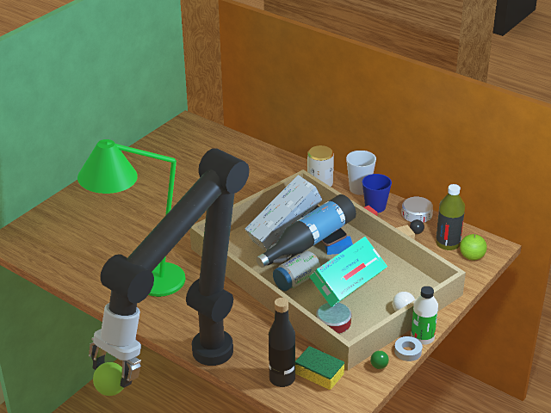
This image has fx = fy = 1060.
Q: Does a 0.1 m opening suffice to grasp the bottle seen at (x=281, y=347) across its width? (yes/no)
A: Yes.
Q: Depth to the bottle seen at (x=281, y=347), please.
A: 2.34 m.
